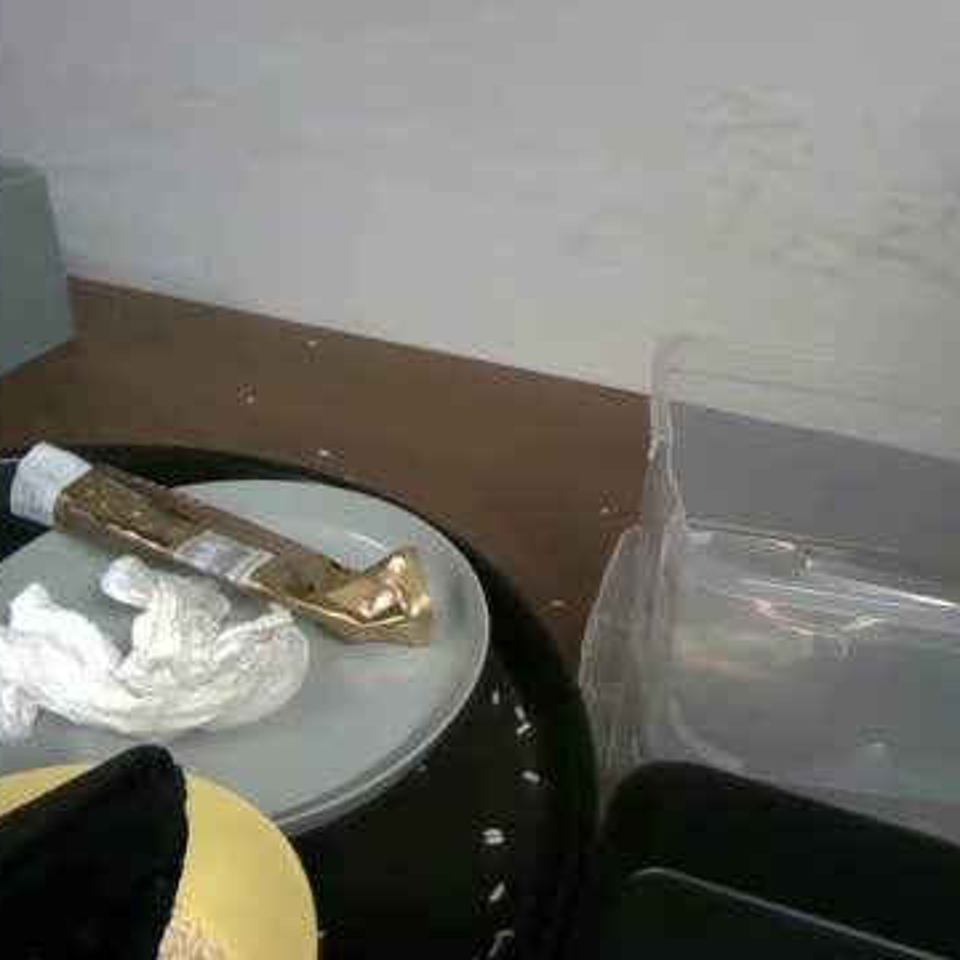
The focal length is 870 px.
Input: Q: how far are the fingertips from the plate at <374, 708>?
A) 13 centimetres B) 24 centimetres
Output: B
Input: How far must you still advance to be level with the paper at <108, 652>?
A) 17 centimetres B) 10 centimetres
Output: A
Input: Before grasping the paper at <108, 652>, does the gripper need to go left?
A) No B) Yes
Output: B
